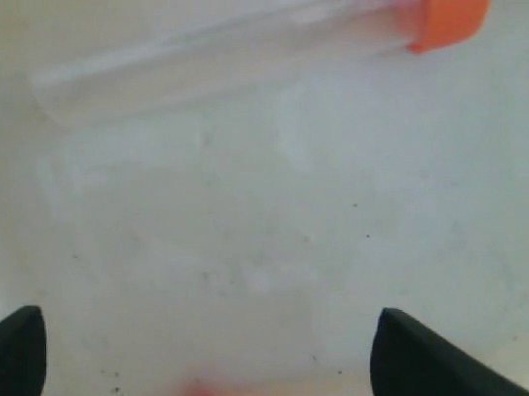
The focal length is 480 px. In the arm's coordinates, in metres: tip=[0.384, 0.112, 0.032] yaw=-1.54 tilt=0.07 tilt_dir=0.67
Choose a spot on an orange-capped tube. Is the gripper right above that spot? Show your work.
Orange-capped tube: pixel (120, 58)
Going straight down, the gripper lands at: (216, 286)
Offset right in the image ≈ -0.029 m
Offset up in the image ≈ 0.067 m
Image right, in the arm's axes = (cos(yaw), sin(yaw)) = (cos(-1.54), sin(-1.54)) = (0.031, -1.000)
Image up, in the arm's axes = (-sin(yaw), cos(yaw)) = (1.000, 0.031)
Move = offset right × image right + offset up × image up = -0.029 × (0.031, -1.000) + 0.067 × (1.000, 0.031) = (0.066, 0.031) m
New position = tip + move = (0.384, 0.112) + (0.066, 0.031) = (0.450, 0.143) m
Length of the move = √(0.066² + 0.031²) = 0.073 m
Lined up (within 0.02 m)? 0.073 ≥ 0.02, so no
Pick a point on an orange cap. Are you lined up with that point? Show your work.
Orange cap: pixel (444, 23)
Going straight down, the gripper lands at: (216, 286)
Offset right in the image ≈ 0.049 m
Offset up in the image ≈ 0.076 m
Image right, in the arm's axes = (cos(yaw), sin(yaw)) = (cos(-1.54), sin(-1.54)) = (0.031, -1.000)
Image up, in the arm's axes = (-sin(yaw), cos(yaw)) = (1.000, 0.031)
Move = offset right × image right + offset up × image up = 0.049 × (0.031, -1.000) + 0.076 × (1.000, 0.031) = (0.078, -0.047) m
New position = tip + move = (0.384, 0.112) + (0.078, -0.047) = (0.462, 0.065) m
Length of the move = √(0.078² + (-0.047)²) = 0.091 m
Lined up (within 0.02 m)? 0.091 ≥ 0.02, so no
